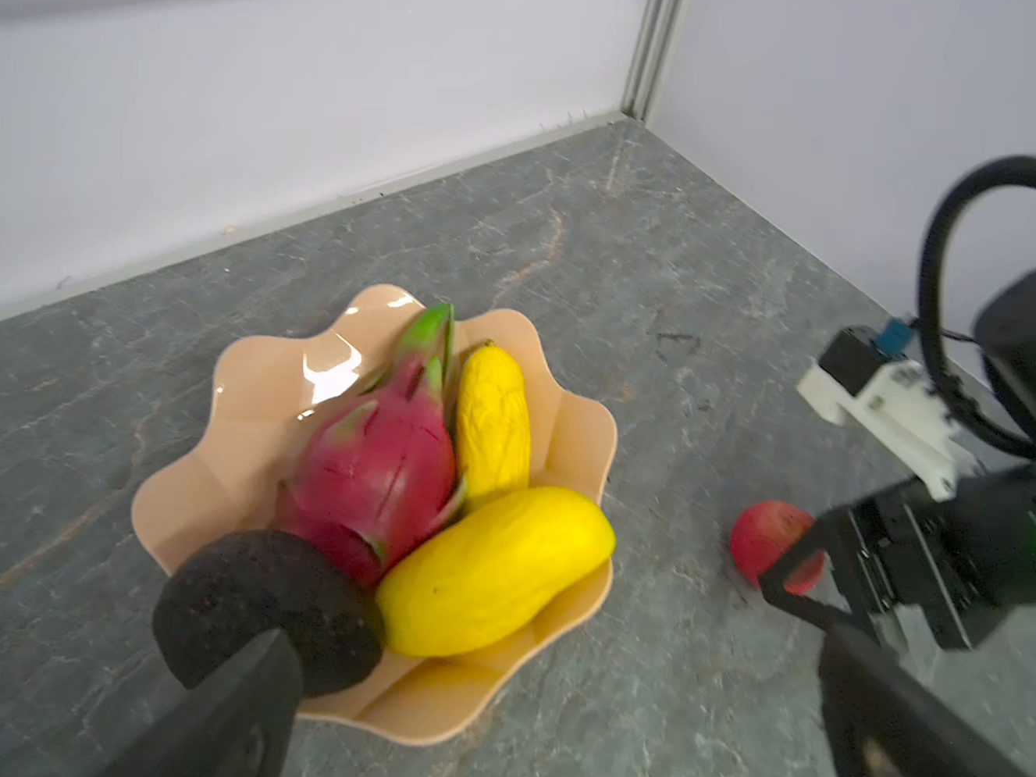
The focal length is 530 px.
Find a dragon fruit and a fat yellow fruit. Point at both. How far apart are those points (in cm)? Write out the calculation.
Dragon fruit: at (375, 463), depth ≈ 26.7 cm
Fat yellow fruit: at (492, 568), depth ≈ 24.9 cm
Gap across the image ≈ 7.5 cm
Depth gap = 26.7 − 24.9 = 1.8 cm
Straight-line distance = √(gap across the image² + depth gap²) = √(7.5² + 1.8²) = 7.7 cm
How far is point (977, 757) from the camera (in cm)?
6.4
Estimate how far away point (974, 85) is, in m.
0.476
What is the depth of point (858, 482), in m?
0.414
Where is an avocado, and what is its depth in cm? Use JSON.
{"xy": [258, 601], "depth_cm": 20.7}
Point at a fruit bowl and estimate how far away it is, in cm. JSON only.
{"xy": [578, 440], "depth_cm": 33.8}
